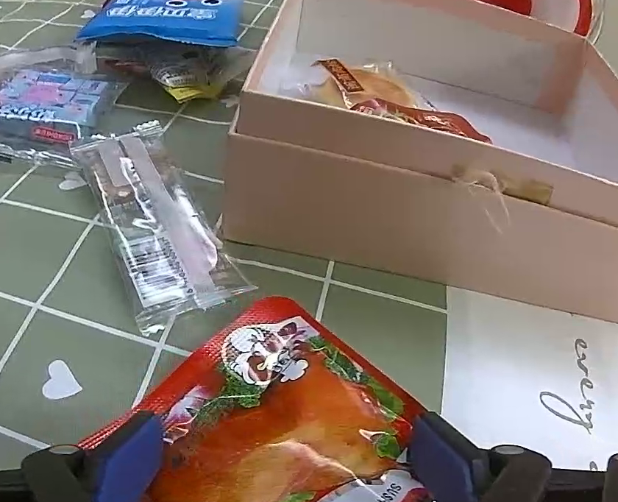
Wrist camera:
What's the z-distance of the spot at <29, 93> from the camera?
Options: 0.26 metres | 0.47 metres
-> 0.26 metres
How far into the scene is the spot at <205, 87>, counting from the camera?
Options: 0.62 metres | 0.14 metres | 0.29 metres
-> 0.29 metres
What is the Euclidean distance between the spot at <583, 168> and the flat red foil chicken packet at <279, 458>?
Options: 0.47 metres | 0.81 metres | 0.28 metres | 0.16 metres
-> 0.28 metres
Distance of the flat red foil chicken packet at <279, 458> from the lens?
Options: 0.06 metres | 0.13 metres
-> 0.13 metres
From this vantage point, how far off is the open pale pink cardboard box at <462, 207>?
Options: 0.35 metres | 0.11 metres | 0.20 metres | 0.06 metres
-> 0.20 metres
Find the distance between the spot at <285, 193> and the camera.
Options: 0.33 metres | 0.54 metres | 0.20 metres
-> 0.20 metres
Of the spot at <583, 168> and the spot at <282, 9>, which sits deeper in the scene?
Options: the spot at <583, 168> | the spot at <282, 9>
-> the spot at <583, 168>
Roughly how far is the spot at <29, 93> from the open pale pink cardboard box at <462, 207> in the actual scene?
Options: 0.38 metres | 0.23 metres
-> 0.23 metres
